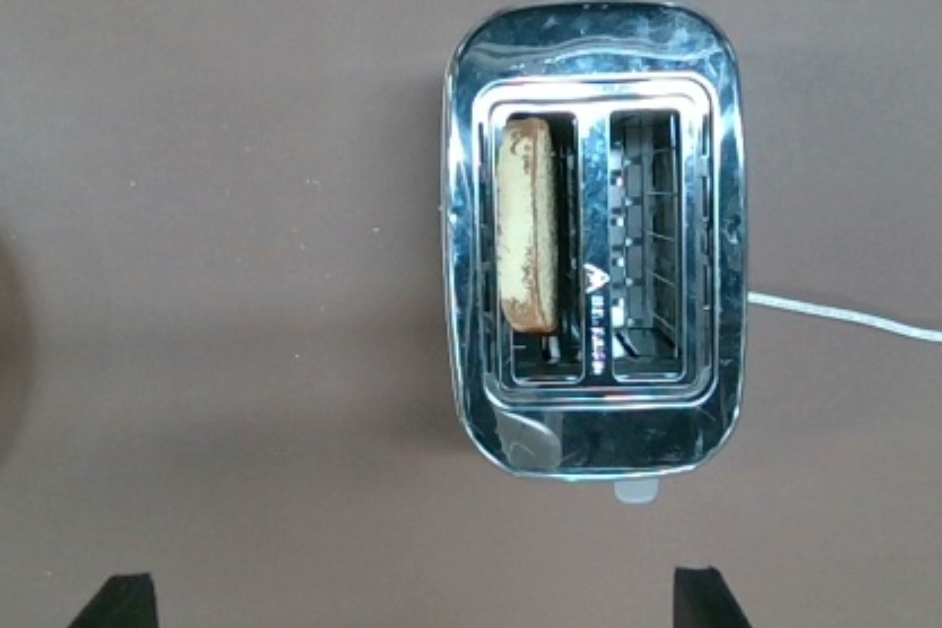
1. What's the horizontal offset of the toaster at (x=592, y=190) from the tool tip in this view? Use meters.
0.073 meters right
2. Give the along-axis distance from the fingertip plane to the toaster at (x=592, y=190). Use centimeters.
About 28.9 centimeters
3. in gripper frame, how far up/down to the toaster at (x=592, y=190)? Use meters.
0.066 meters up
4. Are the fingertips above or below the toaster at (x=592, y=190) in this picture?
Below
